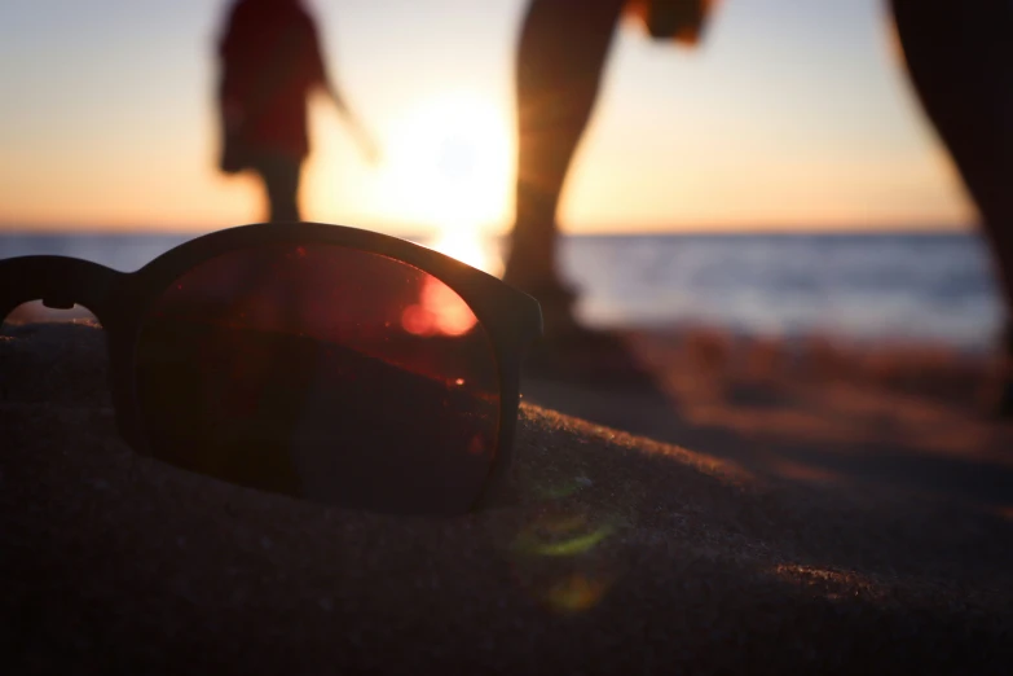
### How long is the sunglasses lens located at (321, 380) physically? Roughly is fine.
Roughly 55mm

